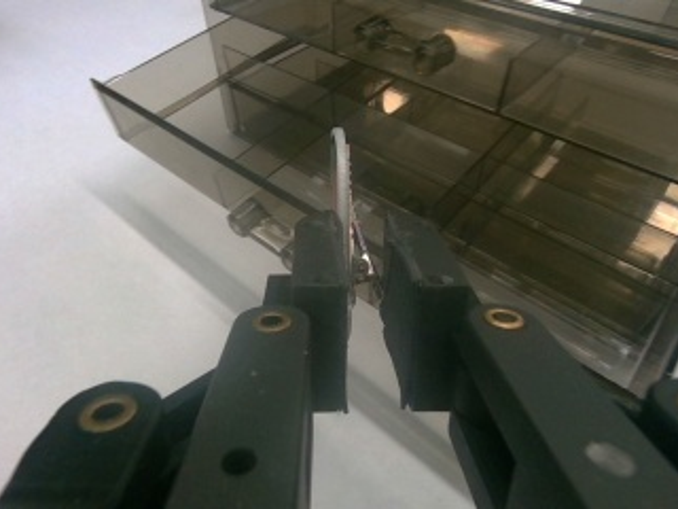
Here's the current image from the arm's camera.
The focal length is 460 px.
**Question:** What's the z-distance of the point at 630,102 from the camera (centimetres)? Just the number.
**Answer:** 12.2

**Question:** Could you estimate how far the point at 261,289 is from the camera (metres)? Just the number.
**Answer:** 0.193

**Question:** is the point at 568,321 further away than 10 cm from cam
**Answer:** Yep.

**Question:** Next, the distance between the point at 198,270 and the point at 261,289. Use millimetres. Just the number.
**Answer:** 31

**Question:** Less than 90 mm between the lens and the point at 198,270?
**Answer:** Nope.

